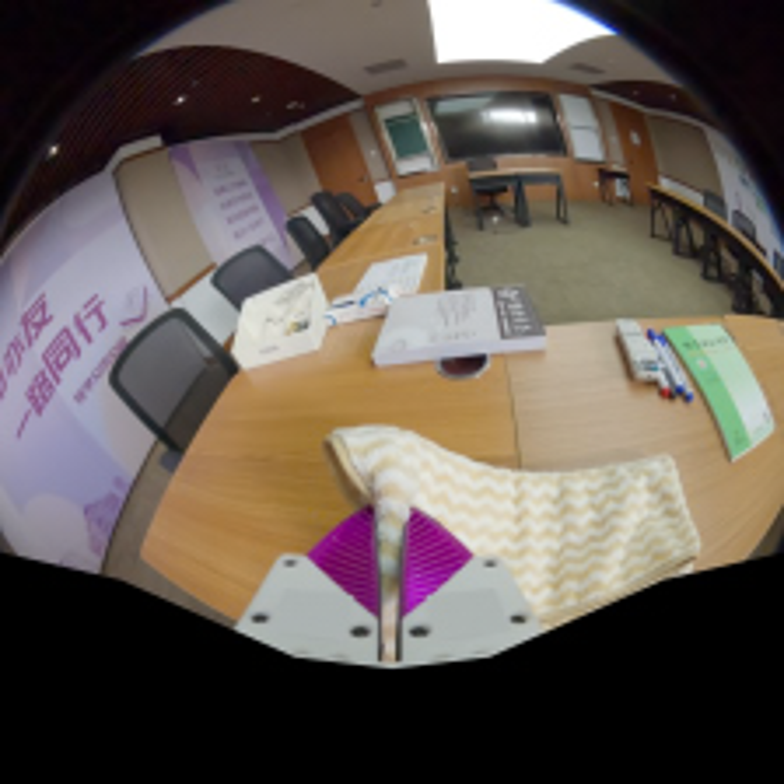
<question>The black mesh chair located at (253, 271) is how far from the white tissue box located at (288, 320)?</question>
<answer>102.1 centimeters.</answer>
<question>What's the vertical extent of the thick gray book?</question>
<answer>2.7 centimeters.</answer>
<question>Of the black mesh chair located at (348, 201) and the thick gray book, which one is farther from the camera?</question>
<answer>The black mesh chair.</answer>
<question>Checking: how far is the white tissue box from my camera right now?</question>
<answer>64.3 centimeters.</answer>
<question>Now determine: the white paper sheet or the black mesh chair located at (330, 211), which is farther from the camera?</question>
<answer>The black mesh chair.</answer>
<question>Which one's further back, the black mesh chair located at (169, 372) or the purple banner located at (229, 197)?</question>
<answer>The purple banner.</answer>
